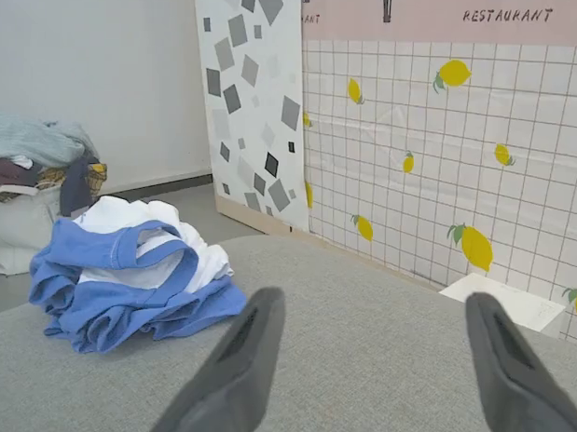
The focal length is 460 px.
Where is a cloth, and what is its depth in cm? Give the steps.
Pixel: (128, 270)
Opposite edges: (45, 310), (203, 241)
Span in the image = sqrt((203 - 45)^2 + (310 - 241)^2) = 172 px
Actual span ≈ 15.7 cm
Distance from the camera = focal length * actual span / span in the image = 460 * 15.7 / 172 = 42.0 cm
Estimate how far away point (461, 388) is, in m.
0.351
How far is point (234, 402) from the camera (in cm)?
8.4
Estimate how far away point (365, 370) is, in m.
0.369
